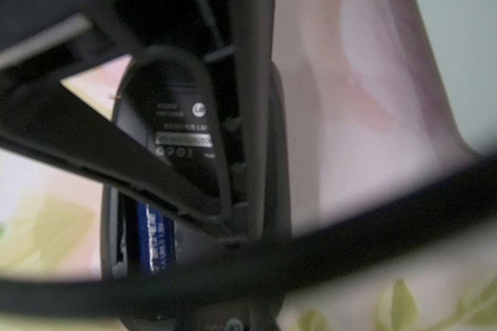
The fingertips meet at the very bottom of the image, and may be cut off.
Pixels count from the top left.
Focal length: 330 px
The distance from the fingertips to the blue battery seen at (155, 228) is 3.1 cm.
